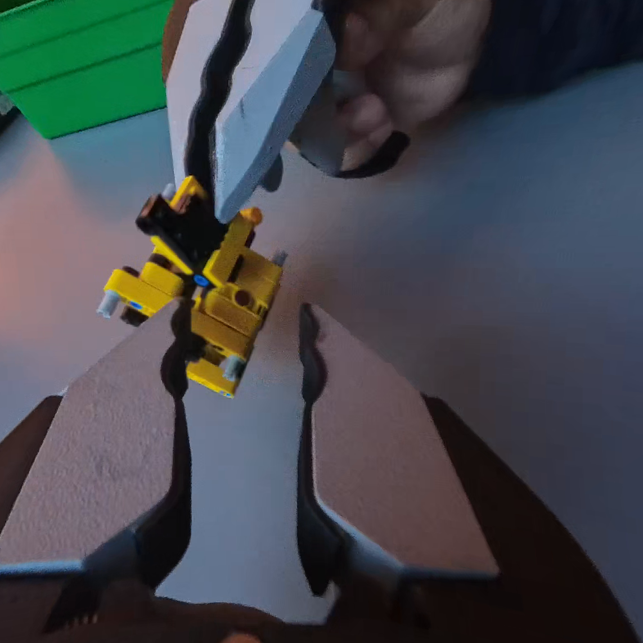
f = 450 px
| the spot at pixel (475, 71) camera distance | 28.4 cm |
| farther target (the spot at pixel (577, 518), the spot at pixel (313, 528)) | the spot at pixel (577, 518) |
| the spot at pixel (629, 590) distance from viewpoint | 16.0 cm |
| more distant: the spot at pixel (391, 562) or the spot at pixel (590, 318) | the spot at pixel (590, 318) |
